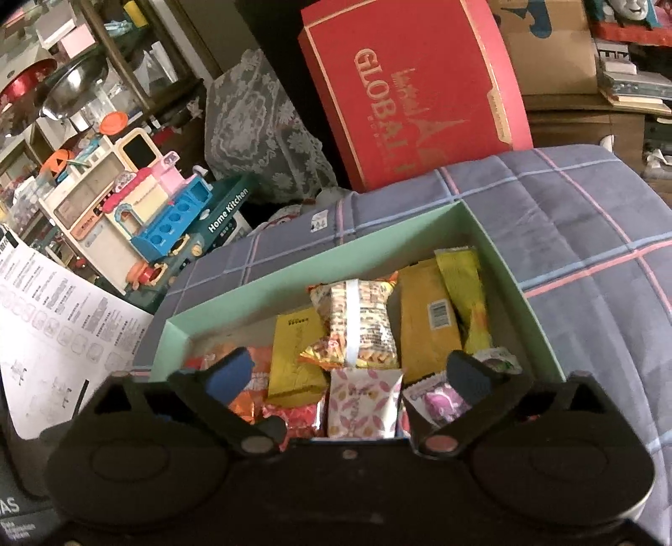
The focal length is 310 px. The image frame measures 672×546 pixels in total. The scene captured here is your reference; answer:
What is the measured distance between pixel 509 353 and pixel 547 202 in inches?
8.16

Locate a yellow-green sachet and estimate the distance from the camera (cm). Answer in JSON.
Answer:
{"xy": [466, 294], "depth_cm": 24.1}

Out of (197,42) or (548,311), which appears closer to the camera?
(548,311)

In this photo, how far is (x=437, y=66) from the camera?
0.402m

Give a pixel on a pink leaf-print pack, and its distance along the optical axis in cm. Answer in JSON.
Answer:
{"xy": [363, 403], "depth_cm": 21.0}

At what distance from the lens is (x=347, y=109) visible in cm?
48.7

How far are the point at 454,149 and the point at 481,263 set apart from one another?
0.936 feet

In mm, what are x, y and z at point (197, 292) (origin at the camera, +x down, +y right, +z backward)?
(27, -258, -488)

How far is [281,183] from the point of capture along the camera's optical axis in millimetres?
994

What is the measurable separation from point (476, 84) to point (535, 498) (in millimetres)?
528

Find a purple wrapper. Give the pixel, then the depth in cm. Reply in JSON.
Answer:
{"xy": [441, 399], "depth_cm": 17.9}

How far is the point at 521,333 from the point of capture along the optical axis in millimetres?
206

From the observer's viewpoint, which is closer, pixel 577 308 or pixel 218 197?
pixel 577 308

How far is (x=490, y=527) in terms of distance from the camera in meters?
0.032

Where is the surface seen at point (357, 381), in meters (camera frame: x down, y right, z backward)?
(0.080, 0.007, -0.229)

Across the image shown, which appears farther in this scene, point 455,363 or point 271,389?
point 271,389

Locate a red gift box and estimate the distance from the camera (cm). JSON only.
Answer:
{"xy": [412, 93], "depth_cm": 44.1}

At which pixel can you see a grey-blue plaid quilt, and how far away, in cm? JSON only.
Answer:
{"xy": [588, 235], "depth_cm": 24.7}

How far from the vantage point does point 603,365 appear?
6.77 inches

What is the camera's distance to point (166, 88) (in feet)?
3.005

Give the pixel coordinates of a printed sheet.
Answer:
(63,328)

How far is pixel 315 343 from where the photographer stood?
0.829 ft

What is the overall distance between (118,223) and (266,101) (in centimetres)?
56.8
